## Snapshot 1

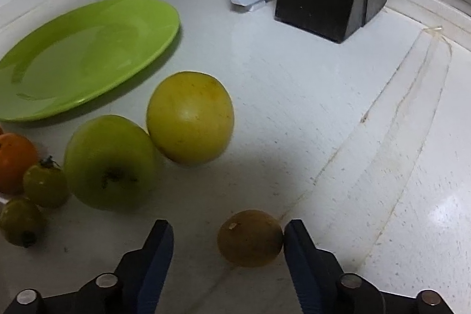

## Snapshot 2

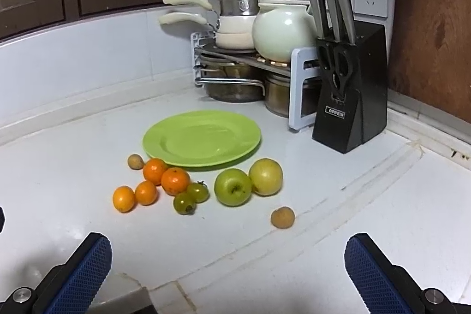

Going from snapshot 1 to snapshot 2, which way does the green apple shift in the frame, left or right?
Right.
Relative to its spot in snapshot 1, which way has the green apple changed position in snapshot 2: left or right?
Right.
